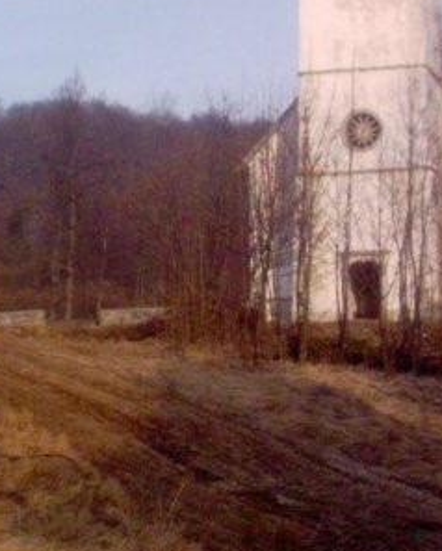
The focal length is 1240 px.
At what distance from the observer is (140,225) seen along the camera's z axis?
27.5 metres

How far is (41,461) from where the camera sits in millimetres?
11134

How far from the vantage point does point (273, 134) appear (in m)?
27.3

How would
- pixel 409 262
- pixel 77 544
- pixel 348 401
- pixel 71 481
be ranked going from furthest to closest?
1. pixel 409 262
2. pixel 348 401
3. pixel 71 481
4. pixel 77 544

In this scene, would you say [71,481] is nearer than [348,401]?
Yes

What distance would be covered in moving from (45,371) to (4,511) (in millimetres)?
7267

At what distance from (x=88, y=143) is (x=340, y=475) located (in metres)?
42.0

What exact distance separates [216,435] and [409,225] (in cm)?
1040

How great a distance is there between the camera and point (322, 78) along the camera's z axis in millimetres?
37521

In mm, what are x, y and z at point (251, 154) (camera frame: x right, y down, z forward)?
(656, -2583, 26558)

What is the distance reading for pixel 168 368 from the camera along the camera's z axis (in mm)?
20024

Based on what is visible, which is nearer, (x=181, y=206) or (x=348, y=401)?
(x=348, y=401)

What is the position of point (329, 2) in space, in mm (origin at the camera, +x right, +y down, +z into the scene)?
(3319, -8346, 37794)

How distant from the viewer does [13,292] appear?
61412 mm

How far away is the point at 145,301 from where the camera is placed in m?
36.8

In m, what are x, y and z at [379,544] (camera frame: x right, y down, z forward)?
(1.31, 2.22, 10.21)

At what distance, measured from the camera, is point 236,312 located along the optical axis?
2413 centimetres

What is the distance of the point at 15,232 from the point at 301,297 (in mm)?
47709

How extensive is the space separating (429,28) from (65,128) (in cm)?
2006

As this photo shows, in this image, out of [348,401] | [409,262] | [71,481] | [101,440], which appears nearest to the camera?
[71,481]

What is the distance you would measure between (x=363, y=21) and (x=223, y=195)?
557 inches

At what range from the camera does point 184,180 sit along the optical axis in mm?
25559

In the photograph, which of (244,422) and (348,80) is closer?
(244,422)
